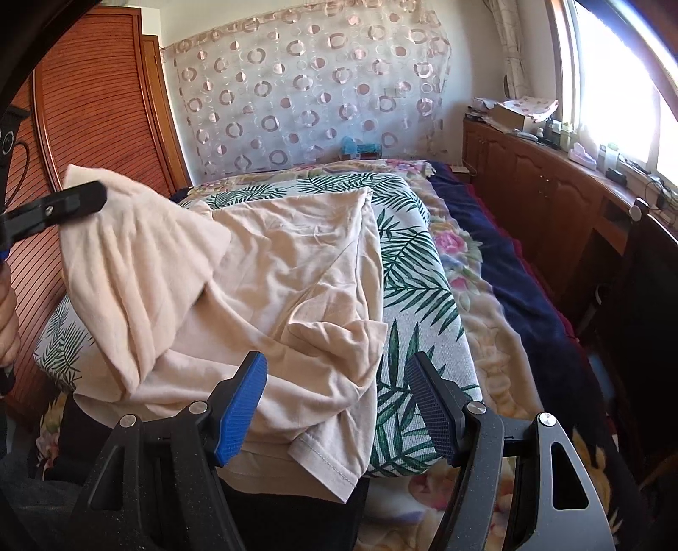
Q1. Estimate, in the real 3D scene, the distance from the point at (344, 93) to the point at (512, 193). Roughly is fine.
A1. about 1.4 meters

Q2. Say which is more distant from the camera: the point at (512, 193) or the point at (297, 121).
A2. the point at (297, 121)

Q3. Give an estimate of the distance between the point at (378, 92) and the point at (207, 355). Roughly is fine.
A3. about 2.1 meters

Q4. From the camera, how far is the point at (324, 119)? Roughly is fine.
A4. about 1.8 meters

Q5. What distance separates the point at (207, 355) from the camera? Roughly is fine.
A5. about 0.2 meters

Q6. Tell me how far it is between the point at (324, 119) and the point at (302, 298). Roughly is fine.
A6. about 2.1 meters

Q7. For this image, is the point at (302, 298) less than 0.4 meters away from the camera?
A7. yes

